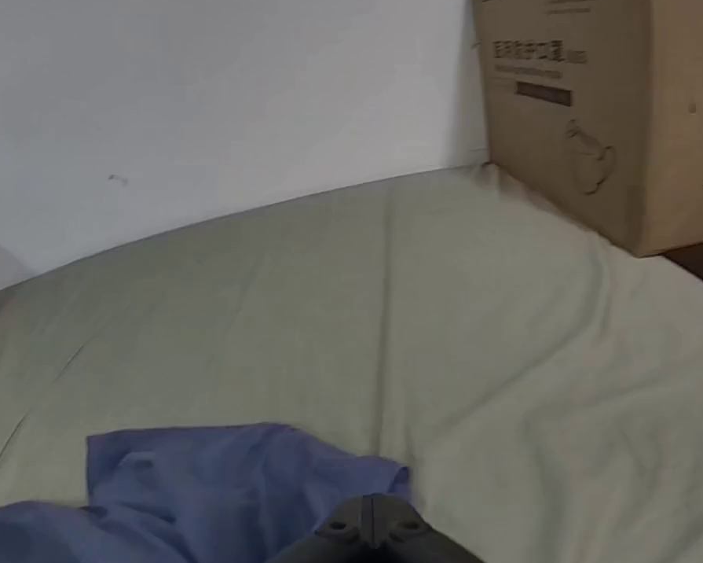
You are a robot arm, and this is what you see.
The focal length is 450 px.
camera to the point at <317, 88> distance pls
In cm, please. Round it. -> 97 centimeters
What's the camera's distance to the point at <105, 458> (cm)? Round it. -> 38 centimeters
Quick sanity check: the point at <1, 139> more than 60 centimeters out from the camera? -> yep
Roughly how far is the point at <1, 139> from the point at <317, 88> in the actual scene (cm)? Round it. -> 81 centimeters
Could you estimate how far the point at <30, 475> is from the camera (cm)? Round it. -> 40 centimeters
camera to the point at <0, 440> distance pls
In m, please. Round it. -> 0.45 meters
